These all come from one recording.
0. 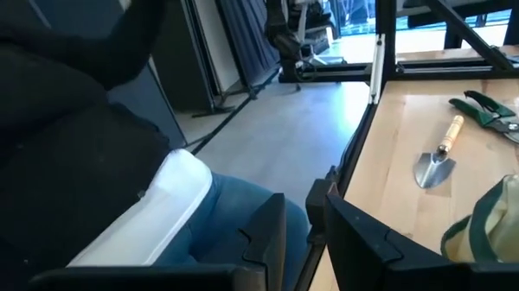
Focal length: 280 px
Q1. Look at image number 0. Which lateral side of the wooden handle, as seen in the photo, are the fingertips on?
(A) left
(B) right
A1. (A) left

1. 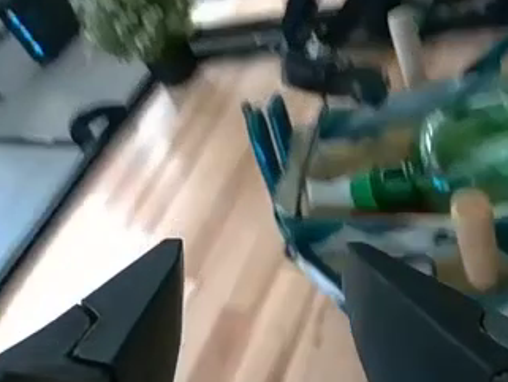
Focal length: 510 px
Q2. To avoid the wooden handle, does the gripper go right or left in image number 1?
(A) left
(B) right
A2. (A) left

